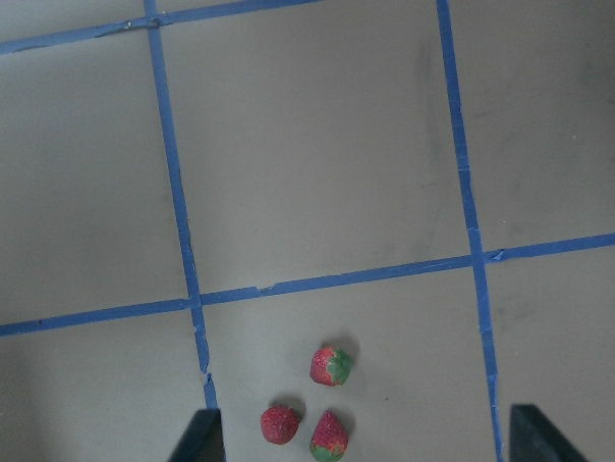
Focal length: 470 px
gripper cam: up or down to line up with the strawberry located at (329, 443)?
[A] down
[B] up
A

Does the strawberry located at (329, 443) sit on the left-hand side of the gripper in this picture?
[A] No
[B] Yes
B

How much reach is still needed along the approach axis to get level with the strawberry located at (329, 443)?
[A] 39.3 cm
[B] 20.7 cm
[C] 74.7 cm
B

